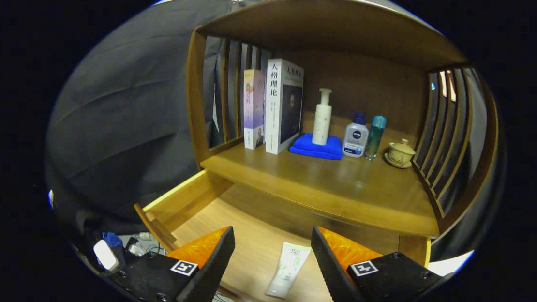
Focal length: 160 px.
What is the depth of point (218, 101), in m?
0.74
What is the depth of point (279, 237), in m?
0.30
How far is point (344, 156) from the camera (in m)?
0.40
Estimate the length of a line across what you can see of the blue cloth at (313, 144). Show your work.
Real size: about 12.3 cm
Endpoints: (294, 142), (341, 149)
Size in pixels = sqrt((341 - 294)^2 + (149 - 142)^2) = 48 px
